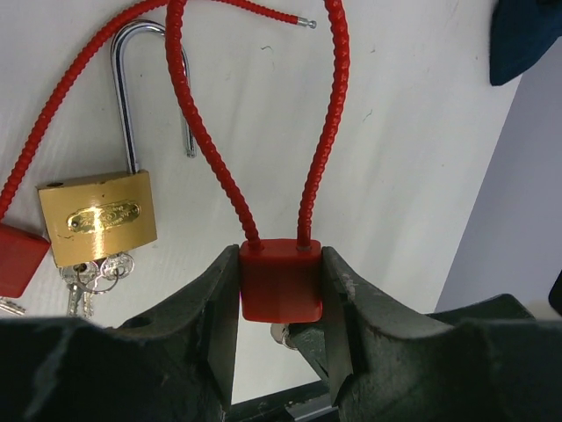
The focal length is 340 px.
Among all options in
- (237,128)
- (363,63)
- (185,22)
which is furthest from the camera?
(363,63)

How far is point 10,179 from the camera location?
16.3 centimetres

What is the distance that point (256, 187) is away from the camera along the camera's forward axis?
27.4cm

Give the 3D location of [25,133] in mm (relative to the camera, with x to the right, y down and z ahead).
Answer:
(-130, -38, 169)

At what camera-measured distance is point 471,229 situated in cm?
64.5

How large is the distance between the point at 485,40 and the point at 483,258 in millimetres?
369

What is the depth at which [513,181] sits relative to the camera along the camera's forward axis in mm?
610

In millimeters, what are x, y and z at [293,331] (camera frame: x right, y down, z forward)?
(3, 53, 149)

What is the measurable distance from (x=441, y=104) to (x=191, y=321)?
0.439 m

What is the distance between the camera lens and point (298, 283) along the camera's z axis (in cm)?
13.3

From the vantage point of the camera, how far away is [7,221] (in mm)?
172

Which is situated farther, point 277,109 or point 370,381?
point 277,109

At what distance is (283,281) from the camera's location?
5.23 inches

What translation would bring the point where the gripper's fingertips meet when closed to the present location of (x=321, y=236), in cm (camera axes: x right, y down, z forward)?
(3.8, 0.7, 19.5)

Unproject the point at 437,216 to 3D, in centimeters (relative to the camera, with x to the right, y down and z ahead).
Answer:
(22.6, 1.0, 51.0)

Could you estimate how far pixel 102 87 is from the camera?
0.184 meters

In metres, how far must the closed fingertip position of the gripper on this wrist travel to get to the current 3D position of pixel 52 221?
0.122

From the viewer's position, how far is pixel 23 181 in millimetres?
173

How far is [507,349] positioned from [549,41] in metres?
0.578

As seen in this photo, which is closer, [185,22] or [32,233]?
[32,233]

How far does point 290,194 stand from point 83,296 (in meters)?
0.170

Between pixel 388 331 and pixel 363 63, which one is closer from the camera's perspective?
pixel 388 331

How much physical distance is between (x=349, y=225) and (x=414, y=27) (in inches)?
8.41

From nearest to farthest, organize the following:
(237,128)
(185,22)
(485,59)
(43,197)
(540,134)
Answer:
(43,197)
(185,22)
(237,128)
(485,59)
(540,134)

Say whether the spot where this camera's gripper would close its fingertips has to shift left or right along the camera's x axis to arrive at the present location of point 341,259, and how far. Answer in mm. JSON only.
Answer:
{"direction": "right", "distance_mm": 23}

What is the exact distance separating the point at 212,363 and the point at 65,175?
156 millimetres

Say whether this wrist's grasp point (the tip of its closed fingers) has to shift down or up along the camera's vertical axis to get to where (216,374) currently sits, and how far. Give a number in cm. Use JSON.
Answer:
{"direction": "down", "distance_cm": 2.2}
